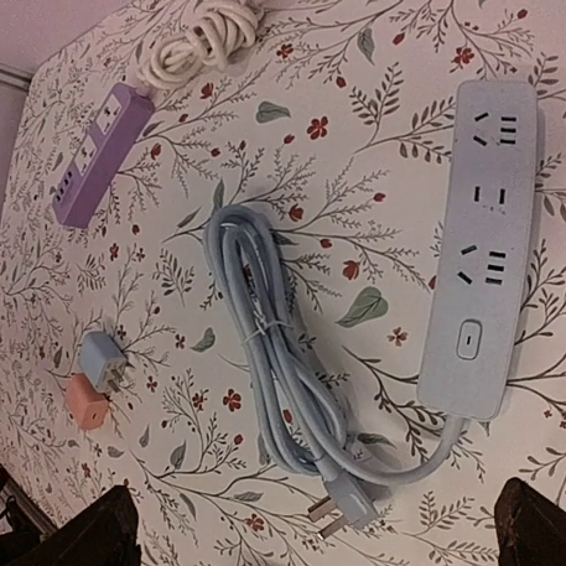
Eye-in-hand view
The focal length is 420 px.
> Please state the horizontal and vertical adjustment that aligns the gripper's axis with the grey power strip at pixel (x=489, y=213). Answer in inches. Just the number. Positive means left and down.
(-3.3, -1.7)
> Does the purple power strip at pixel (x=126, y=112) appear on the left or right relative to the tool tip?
left
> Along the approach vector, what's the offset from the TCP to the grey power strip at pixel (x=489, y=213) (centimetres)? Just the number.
12.5
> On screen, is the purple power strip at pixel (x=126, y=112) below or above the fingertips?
above
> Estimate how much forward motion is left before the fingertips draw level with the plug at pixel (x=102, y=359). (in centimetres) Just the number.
22.5
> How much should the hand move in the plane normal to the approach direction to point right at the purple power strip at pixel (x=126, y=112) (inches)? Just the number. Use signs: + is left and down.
(6.8, -3.9)
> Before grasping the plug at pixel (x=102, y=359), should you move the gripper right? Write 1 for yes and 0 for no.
0
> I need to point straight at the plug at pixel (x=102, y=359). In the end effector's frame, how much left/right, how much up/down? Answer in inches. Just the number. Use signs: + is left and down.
(7.3, 4.3)
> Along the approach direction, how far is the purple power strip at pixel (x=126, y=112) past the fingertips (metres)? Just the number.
0.323
